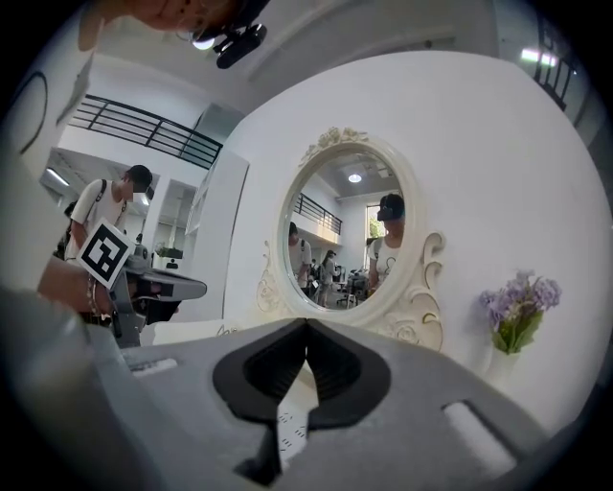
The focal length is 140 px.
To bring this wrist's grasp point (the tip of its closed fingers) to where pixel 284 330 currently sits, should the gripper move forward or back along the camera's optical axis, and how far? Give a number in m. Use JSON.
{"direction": "back", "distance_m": 0.020}

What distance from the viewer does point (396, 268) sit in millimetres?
300

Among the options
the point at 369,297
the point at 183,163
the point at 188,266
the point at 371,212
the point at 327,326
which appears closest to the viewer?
the point at 327,326

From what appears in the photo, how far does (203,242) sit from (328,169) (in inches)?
35.65

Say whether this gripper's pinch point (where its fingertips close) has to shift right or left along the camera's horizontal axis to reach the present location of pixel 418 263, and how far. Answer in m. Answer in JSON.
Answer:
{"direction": "right", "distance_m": 0.248}

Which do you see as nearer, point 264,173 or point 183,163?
point 264,173

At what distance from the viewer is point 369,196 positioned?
417 mm

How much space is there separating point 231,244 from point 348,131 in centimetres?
100.9

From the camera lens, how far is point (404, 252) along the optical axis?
0.960ft

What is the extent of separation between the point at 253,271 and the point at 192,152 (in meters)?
3.68

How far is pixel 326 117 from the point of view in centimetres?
58.5

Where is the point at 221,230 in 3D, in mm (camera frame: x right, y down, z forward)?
(-634, -107, 964)

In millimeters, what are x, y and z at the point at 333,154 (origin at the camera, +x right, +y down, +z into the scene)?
(103, -363, 520)

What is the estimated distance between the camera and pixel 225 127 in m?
3.21

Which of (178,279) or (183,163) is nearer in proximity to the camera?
(178,279)

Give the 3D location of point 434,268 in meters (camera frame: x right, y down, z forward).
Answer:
(0.271, 0.049, 0.250)

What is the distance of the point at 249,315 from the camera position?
64.3cm

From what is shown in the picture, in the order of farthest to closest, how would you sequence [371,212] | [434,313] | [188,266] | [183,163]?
1. [183,163]
2. [188,266]
3. [371,212]
4. [434,313]

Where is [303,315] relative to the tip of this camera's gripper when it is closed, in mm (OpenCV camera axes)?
(-9, 174, 328)

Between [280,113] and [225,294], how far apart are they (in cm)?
157.4

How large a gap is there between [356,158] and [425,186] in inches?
10.58

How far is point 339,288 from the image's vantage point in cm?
42.6

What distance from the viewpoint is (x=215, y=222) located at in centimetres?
92.6

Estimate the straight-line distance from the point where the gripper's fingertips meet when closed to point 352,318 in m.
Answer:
0.29

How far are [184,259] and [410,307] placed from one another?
6.242 feet

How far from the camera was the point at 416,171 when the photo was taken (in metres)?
0.31

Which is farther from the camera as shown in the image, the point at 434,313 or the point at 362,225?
the point at 362,225
